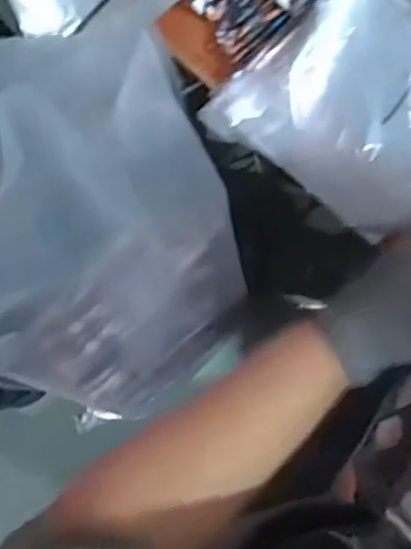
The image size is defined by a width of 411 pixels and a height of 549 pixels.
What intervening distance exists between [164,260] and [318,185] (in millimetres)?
272

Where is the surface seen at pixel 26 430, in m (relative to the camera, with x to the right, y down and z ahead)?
(-0.352, 0.307, 1.361)

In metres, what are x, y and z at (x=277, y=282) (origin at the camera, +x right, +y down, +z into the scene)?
(0.119, 0.009, 1.005)

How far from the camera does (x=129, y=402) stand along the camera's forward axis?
0.852 m

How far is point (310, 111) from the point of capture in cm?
51.6

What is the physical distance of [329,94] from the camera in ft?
1.682

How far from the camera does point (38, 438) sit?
1.367m

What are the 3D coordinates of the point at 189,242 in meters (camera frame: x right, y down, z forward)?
(-0.016, -0.040, 0.733)

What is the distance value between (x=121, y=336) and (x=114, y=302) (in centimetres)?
5.1

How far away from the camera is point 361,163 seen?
0.509 metres

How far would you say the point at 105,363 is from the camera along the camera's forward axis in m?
0.807

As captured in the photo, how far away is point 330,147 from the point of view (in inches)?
20.27

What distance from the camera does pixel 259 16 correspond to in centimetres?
52.9

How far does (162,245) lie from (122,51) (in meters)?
0.269

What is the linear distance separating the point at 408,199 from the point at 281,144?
0.117 m

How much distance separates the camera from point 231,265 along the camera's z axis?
0.764 m

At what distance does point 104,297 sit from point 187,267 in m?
0.103
